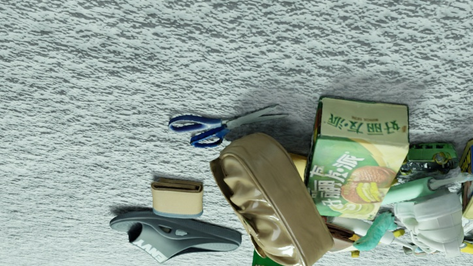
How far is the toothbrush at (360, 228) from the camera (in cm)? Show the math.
Edges: (330, 250), (425, 252)
Physical size across the line of sight ≈ 17.9 cm
Size in pixels = √((425 - 330)² + (252 - 250)²) = 95 px
Focal length ≈ 600 px
Distance from the camera = focal length × physical size / size in pixels = 600 × 17.9 / 95 = 113.1 cm
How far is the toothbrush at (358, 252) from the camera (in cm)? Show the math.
Edges: (349, 251), (402, 243)
Physical size across the line of sight ≈ 11.1 cm
Size in pixels = √((402 - 349)² + (251 - 243)²) = 54 px
Distance from the camera = focal length × physical size / size in pixels = 600 × 11.1 / 54 = 123.3 cm
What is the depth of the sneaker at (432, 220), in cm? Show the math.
Edges: (393, 210), (462, 210)
Physical size across the line of sight ≈ 10.2 cm
Size in pixels = 462 - 393 = 69 px
Distance from the camera = focal length × physical size / size in pixels = 600 × 10.2 / 69 = 88.7 cm
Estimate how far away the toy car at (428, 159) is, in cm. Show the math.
Edges: (401, 166), (458, 162)
Physical size across the line of sight ≈ 7.9 cm
Size in pixels = √((458 - 401)² + (166 - 162)²) = 57 px
Distance from the camera = focal length × physical size / size in pixels = 600 × 7.9 / 57 = 83.2 cm
